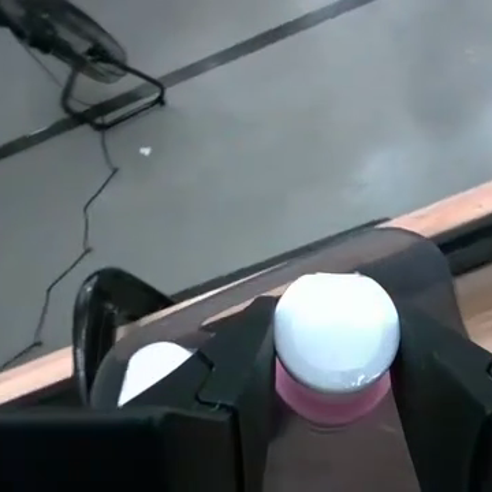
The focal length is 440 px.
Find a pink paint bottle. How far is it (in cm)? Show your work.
Position in the image: (335, 358)
Edge pixels: (336, 274), (336, 424)
Apparent size = 424 - 274 = 150 px
Actual size ≈ 3.4 cm
Depth = focal length * actual size / apparent size = 440 * 3.4 / 150 = 10.0 cm
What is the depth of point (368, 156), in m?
1.29
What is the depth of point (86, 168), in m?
1.54
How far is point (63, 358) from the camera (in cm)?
25.3
